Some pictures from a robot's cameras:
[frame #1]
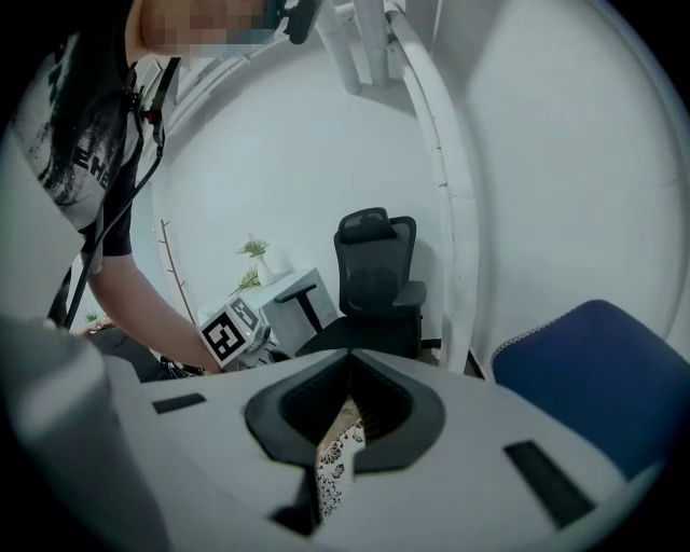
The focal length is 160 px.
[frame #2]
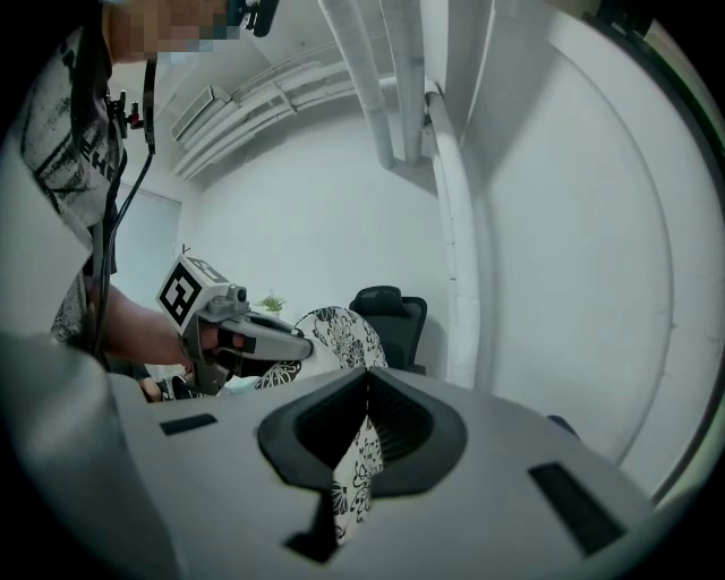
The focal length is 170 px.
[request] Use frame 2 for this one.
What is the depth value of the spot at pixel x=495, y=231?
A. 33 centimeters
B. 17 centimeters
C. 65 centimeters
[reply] C
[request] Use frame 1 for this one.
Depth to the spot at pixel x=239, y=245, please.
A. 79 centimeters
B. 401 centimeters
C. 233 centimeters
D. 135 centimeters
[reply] D
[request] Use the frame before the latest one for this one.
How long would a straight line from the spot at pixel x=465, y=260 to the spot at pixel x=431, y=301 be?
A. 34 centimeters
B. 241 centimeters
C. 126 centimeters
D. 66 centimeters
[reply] D
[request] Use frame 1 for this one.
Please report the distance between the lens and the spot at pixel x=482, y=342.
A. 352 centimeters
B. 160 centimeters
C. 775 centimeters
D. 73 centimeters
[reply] D
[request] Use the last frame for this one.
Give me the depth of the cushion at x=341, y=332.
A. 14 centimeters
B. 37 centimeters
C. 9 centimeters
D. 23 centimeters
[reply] D
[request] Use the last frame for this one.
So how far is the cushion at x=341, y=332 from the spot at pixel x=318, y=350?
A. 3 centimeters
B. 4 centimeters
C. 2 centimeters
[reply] B
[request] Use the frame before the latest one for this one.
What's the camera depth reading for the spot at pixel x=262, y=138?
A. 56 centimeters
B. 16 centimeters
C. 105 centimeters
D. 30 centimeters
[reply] C
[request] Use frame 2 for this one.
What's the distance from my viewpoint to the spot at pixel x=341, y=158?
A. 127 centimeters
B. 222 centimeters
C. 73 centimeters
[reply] A
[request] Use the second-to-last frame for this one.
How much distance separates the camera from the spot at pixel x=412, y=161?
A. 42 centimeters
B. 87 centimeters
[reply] B
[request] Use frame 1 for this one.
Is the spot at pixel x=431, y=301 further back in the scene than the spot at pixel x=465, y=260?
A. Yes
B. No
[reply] A
